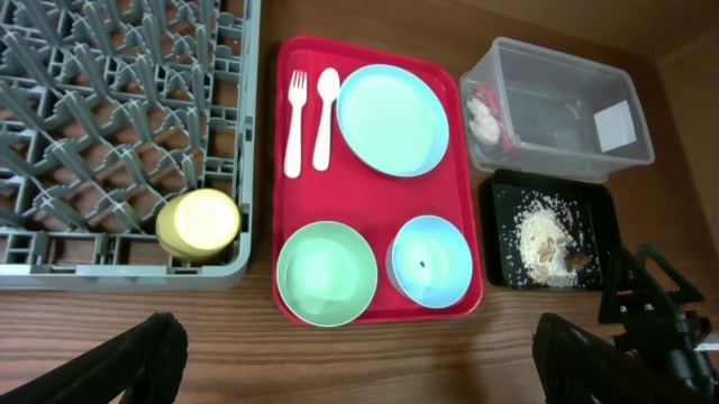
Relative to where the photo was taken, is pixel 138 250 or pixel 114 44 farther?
pixel 114 44

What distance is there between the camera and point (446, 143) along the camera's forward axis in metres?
0.567

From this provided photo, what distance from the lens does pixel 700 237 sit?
0.761m

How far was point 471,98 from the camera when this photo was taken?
0.599 m

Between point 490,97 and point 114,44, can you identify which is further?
point 490,97

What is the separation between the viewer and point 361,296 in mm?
436

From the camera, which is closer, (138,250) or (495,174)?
(138,250)

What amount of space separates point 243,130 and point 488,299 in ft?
1.351

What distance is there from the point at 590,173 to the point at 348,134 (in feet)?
1.425

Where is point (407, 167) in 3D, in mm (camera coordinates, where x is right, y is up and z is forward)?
(70, 52, 543)

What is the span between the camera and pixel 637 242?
0.687 m

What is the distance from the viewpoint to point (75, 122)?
0.405 meters

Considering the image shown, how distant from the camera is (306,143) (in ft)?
1.647

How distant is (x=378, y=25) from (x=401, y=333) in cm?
48.9

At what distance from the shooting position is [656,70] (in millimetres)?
878

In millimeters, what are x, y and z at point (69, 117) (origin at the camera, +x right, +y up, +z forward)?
(-323, 95, 399)

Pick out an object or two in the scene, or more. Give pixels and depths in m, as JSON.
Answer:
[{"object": "yellow cup", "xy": [199, 222], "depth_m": 0.328}]

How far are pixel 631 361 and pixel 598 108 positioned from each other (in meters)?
0.789
